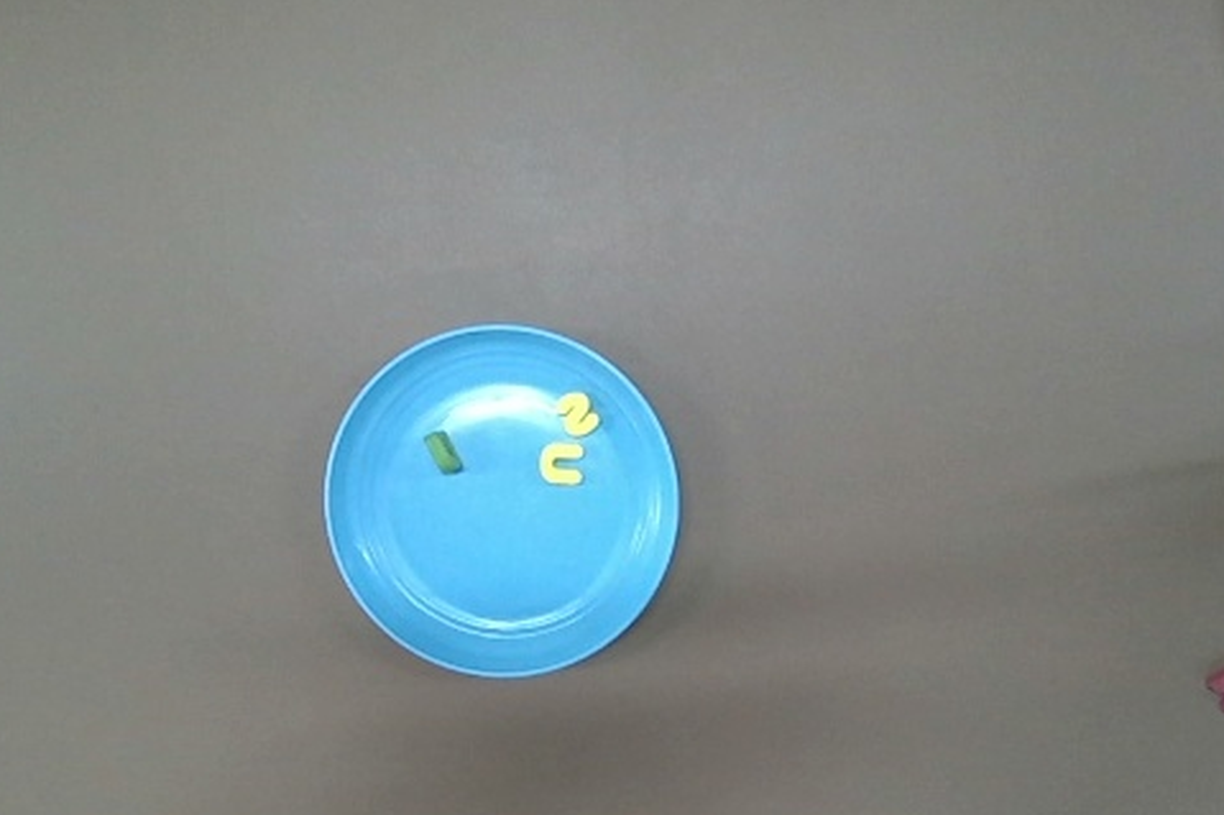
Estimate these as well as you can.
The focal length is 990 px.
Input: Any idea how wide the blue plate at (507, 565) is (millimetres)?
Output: 196
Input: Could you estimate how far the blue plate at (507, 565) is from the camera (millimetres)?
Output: 571
